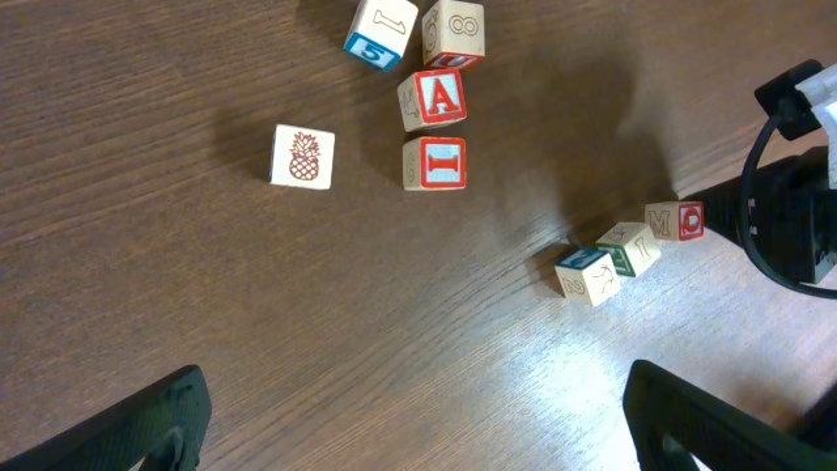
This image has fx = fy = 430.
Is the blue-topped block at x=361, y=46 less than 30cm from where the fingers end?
Yes.

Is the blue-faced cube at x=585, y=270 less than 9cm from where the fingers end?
No.

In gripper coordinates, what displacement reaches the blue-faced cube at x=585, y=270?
11.7cm to the right / 8.0cm down / 18.6cm forward.

